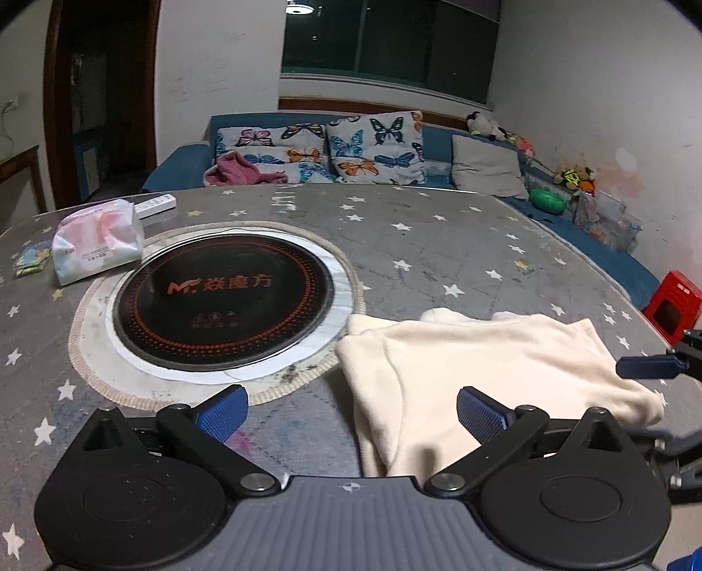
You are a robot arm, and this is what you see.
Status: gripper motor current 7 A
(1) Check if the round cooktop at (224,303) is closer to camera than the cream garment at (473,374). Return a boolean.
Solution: false
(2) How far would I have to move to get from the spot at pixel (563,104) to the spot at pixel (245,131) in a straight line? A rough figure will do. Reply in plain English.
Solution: The spot at pixel (563,104) and the spot at pixel (245,131) sit about 2.3 m from each other.
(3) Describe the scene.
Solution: A grey table covered in white stars has a round black cooktop set into it, with a cream garment lying nearby. Behind the table is a blue sofa with butterfly-patterned cushions. Parts of black robot grippers with blue pads are visible at the edges.
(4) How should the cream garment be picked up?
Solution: Pinch a fold of fabric and lift gently.
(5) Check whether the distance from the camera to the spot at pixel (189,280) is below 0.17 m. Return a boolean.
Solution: false
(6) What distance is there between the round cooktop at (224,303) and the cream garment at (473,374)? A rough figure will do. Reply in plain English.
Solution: The distance separating the round cooktop at (224,303) and the cream garment at (473,374) is roughly 0.2 m.
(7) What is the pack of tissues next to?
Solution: The pack of tissues is next to the round black cooktop.
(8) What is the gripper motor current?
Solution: The gripper motor current is 7 A.
